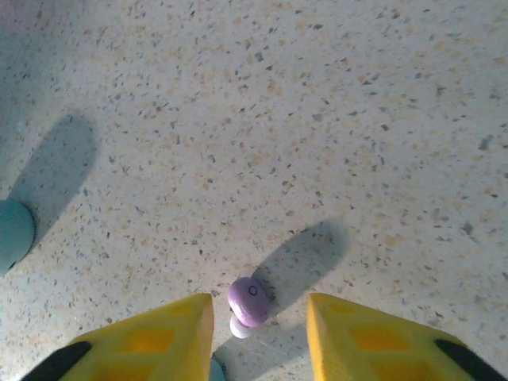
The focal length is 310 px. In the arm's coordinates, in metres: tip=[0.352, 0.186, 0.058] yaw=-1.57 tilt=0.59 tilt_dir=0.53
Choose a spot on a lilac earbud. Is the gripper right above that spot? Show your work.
Lilac earbud: pixel (249, 303)
Going straight down, the gripper lands at: (293, 276)
Gap right in the picture ≈ -0.016 m
Gap up in the picture ≈ -0.010 m
Picture right, in the arm's axes = (cos(yaw), sin(yaw)) = (cos(-1.57), sin(-1.57)) = (0.001, -1.000)
Picture up, in the arm's axes = (-sin(yaw), cos(yaw)) = (1.000, 0.001)
Move = gap right · picture right + gap up · picture up = -0.016 · (0.001, -1.000) + (-0.010) · (1.000, 0.001) = (-0.010, 0.016) m
Goal = tip + move = (0.352, 0.186) + (-0.010, 0.016) = (0.342, 0.202) m
Distance to move = √((-0.010)² + 0.016²) = 0.019 m
Lined up (within 0.02 m)? 0.019 < 0.02, so yes
